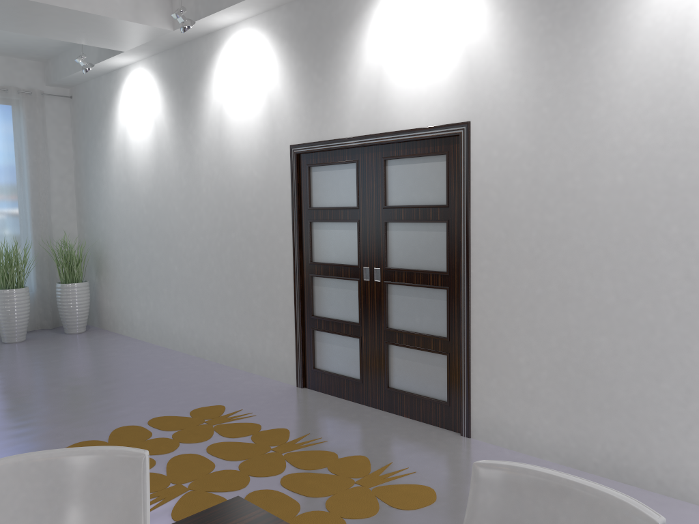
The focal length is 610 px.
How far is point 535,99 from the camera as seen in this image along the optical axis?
11.5 ft

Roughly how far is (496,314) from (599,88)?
1434 millimetres

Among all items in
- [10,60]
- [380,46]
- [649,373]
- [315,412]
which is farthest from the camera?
[10,60]

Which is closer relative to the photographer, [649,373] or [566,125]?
[649,373]

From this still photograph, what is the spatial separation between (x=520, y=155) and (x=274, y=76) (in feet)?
8.00

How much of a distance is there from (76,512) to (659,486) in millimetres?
2834

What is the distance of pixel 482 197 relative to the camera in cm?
380

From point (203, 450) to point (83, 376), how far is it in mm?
2375

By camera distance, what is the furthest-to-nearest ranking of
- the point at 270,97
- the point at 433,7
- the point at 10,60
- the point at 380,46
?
the point at 10,60
the point at 270,97
the point at 380,46
the point at 433,7

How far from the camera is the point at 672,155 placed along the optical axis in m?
3.02

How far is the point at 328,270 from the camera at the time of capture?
4.87m

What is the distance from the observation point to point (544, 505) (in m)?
1.63

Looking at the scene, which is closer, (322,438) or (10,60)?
(322,438)

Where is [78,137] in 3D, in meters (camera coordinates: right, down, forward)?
(-3.61, -1.66, 8.06)

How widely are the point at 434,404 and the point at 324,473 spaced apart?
104 cm

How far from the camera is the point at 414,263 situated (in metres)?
4.27

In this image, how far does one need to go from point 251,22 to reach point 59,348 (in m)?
4.25

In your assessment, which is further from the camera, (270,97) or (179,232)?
(179,232)

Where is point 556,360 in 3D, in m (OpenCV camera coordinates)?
(1.21, 0.58, 3.53)

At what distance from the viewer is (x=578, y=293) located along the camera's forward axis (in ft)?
11.2

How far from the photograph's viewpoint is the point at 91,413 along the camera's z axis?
4.64 m

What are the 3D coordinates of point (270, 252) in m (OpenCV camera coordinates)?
(-0.70, -0.09, 5.35)

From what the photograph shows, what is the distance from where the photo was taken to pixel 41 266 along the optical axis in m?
7.95
